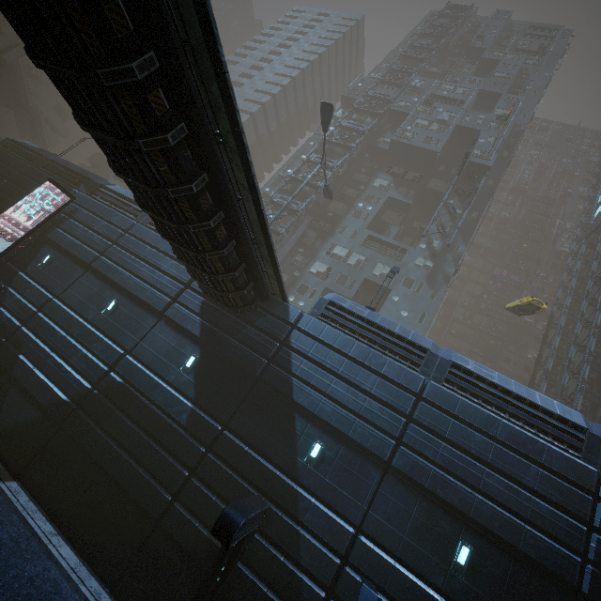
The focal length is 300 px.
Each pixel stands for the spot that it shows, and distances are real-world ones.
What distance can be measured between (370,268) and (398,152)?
17371mm

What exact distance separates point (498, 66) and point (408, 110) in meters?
19.8

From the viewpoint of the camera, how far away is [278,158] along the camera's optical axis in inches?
2329

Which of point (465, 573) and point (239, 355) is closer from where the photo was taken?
point (465, 573)

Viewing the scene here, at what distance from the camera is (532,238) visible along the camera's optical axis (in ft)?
196

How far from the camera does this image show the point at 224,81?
21.0 ft

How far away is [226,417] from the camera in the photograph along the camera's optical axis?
12.3 meters

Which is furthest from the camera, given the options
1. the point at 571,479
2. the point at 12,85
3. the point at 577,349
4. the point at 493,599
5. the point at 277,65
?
the point at 277,65

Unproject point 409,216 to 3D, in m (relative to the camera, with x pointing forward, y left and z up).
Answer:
(38.81, -14.13, 10.86)

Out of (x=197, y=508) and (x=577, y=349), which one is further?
(x=577, y=349)

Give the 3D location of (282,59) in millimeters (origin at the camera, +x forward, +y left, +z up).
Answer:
(56188, 3424, 45038)

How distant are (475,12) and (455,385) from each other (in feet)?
251

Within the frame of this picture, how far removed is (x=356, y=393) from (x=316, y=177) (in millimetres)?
30138

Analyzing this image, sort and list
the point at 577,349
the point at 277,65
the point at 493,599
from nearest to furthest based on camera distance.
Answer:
the point at 493,599
the point at 577,349
the point at 277,65

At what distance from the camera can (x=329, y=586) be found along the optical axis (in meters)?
9.36

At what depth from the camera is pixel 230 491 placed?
10.8m

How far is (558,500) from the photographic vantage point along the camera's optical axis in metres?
9.85

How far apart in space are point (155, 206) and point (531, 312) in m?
31.1

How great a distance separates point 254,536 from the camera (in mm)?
10133

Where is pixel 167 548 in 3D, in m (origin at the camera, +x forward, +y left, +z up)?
(10.37, 4.58, -8.57)

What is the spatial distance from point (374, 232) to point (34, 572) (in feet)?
112

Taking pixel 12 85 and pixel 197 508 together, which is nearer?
pixel 197 508

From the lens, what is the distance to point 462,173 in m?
35.8
